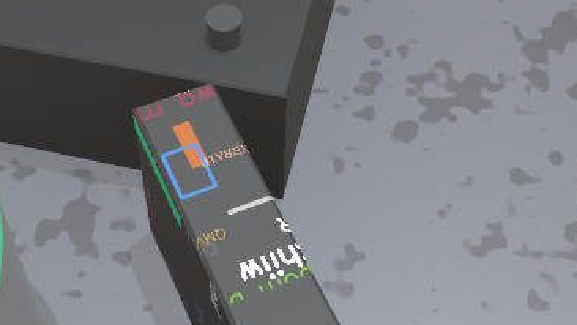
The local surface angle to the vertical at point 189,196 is 90°.
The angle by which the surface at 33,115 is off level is 90°.
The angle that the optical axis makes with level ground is 55°.
